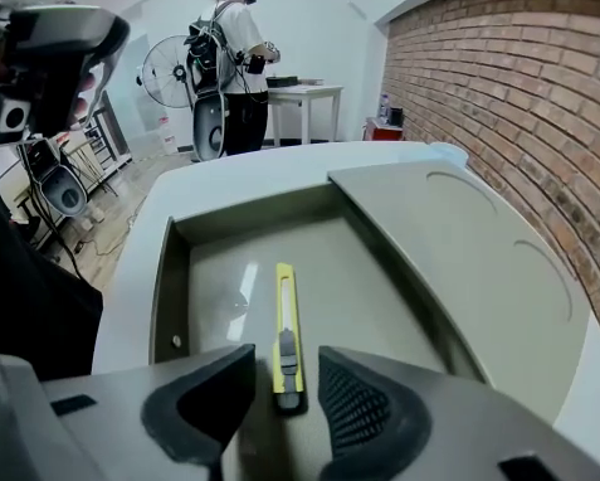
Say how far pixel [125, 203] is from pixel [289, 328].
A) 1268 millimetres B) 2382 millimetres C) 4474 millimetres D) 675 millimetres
B
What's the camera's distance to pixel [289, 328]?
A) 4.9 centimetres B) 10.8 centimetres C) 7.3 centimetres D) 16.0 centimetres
B
